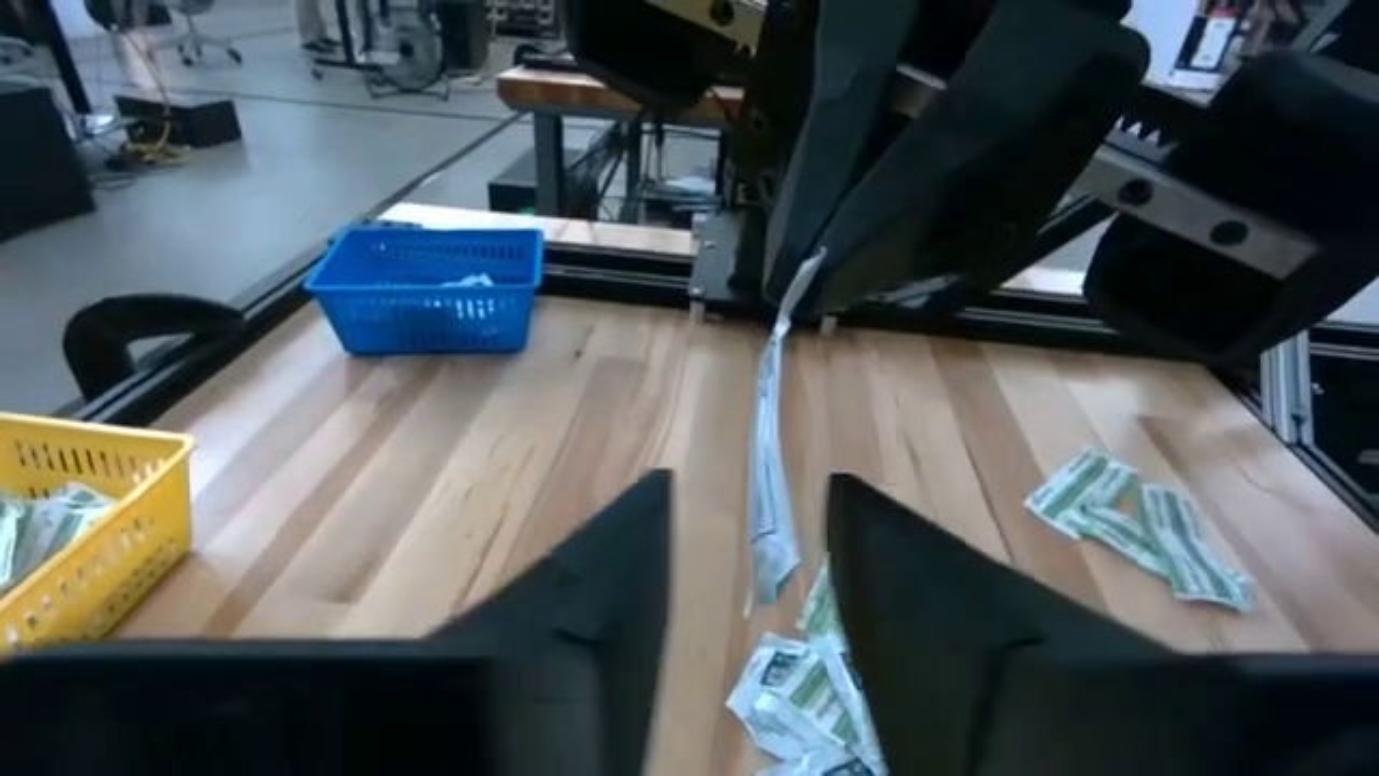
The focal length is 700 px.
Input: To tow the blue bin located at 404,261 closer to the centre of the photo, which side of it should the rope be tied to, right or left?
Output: right
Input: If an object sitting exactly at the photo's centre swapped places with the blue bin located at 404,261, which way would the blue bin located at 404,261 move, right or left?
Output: right
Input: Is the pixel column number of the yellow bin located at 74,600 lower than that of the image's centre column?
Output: yes
